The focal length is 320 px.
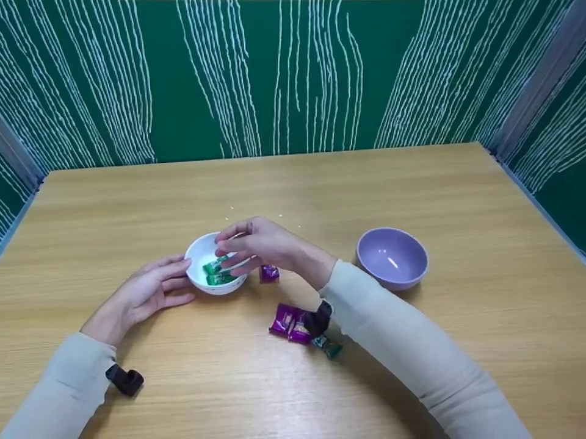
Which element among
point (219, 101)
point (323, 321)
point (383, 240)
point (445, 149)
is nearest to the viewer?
point (323, 321)

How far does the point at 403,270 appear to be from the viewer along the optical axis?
1.836 ft

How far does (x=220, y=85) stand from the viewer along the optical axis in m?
0.676

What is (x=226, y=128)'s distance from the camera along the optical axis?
29.66 inches

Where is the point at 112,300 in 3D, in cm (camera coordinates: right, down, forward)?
(-25.7, 11.5, 43.3)

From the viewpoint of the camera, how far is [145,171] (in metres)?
0.775

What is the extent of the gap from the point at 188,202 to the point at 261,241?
31.8cm

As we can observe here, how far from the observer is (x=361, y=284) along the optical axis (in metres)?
0.421

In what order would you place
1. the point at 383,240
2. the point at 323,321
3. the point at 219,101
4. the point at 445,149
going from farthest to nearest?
1. the point at 445,149
2. the point at 219,101
3. the point at 383,240
4. the point at 323,321

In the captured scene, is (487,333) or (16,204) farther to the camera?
(16,204)

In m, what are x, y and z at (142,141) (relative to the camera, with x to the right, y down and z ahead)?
(-0.366, -0.189, 0.748)

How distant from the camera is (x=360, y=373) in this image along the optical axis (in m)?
0.479

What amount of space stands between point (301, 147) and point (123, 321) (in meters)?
0.573

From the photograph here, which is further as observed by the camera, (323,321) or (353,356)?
(353,356)

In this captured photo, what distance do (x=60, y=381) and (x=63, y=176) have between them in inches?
22.68

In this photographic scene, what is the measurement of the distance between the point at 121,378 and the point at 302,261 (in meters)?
0.299

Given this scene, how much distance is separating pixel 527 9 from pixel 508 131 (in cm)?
27.8

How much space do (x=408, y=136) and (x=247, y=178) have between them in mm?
420

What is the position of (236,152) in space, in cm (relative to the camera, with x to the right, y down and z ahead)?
(-14.5, -16.9, 80.8)

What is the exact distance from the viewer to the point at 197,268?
56.8cm

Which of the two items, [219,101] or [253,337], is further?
[219,101]

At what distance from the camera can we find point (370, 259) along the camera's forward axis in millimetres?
562

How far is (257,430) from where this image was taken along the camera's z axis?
1.381 feet
